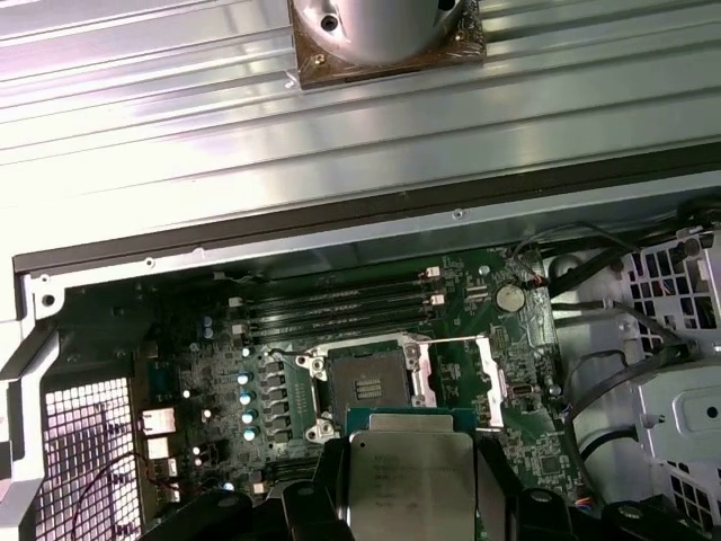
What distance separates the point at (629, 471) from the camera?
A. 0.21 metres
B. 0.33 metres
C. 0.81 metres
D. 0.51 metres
B
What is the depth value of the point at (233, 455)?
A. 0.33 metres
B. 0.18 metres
A
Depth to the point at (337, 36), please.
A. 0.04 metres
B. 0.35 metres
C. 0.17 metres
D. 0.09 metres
B
